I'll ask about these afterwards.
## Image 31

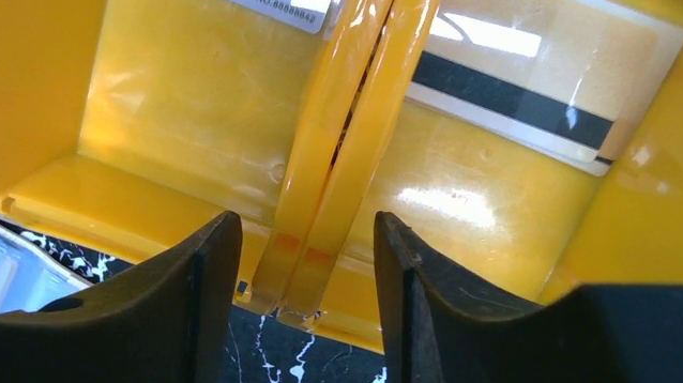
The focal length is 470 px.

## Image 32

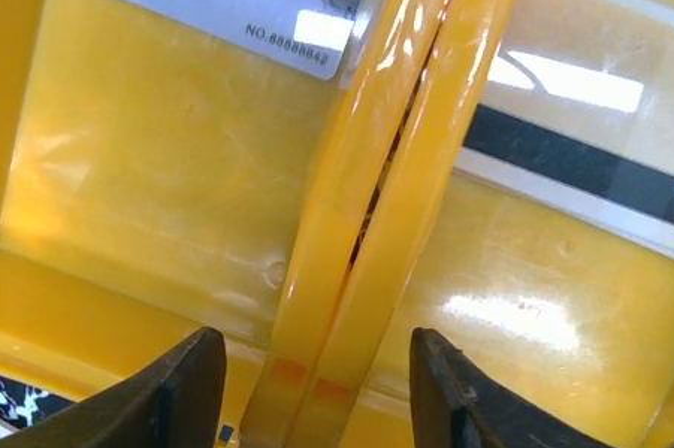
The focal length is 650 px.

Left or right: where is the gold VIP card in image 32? Right.
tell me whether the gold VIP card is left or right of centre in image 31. Right.
